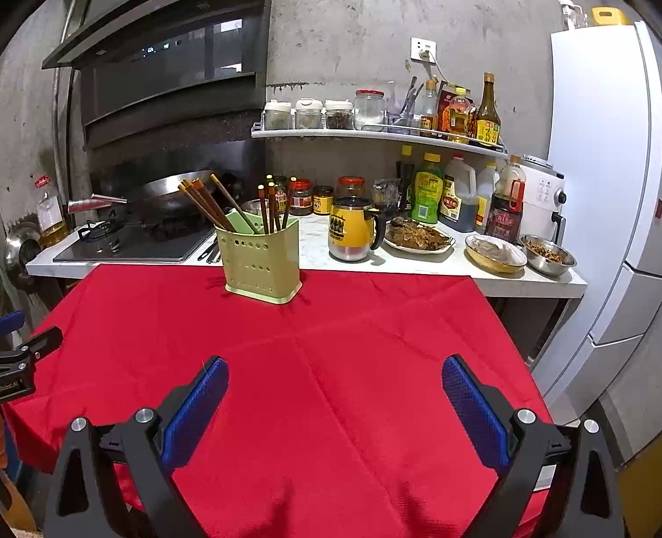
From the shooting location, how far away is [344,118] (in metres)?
0.71

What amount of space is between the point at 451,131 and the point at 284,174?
0.57m

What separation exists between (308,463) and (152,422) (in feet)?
0.76

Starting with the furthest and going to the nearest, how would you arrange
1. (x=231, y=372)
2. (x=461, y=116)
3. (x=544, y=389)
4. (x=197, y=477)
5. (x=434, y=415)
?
1. (x=544, y=389)
2. (x=461, y=116)
3. (x=231, y=372)
4. (x=434, y=415)
5. (x=197, y=477)

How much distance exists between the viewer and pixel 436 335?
400 millimetres

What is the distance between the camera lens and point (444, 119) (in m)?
0.70

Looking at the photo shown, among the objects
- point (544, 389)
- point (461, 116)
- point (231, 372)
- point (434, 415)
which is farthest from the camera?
point (544, 389)

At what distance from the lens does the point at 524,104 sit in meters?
0.68

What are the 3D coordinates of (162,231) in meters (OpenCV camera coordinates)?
(-0.535, -0.125, 0.734)

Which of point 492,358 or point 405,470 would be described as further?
point 492,358

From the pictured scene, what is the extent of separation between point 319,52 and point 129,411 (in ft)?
3.33

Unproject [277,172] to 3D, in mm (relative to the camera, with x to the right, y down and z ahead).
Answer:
(-186, -337, 891)

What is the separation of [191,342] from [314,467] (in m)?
0.27

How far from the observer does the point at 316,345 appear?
382 mm

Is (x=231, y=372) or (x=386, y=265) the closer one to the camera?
(x=231, y=372)

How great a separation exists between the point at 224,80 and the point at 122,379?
35.16 inches

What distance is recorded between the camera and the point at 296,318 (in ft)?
1.43

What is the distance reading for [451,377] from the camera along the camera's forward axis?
0.327 feet

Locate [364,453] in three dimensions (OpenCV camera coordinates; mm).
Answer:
(36, 196, 238)

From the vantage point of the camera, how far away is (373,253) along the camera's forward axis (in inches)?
25.99

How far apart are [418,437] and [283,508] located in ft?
0.55

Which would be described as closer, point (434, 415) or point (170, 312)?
point (434, 415)

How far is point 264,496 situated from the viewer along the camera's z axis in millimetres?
189
